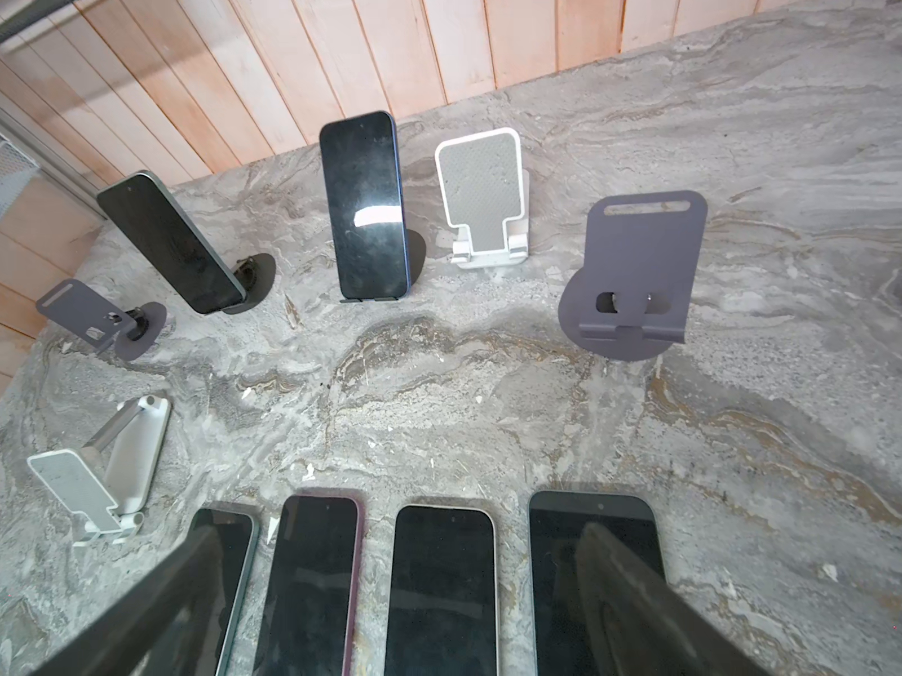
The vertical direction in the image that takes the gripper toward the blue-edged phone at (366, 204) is up.
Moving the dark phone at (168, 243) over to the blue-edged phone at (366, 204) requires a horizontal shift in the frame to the right.
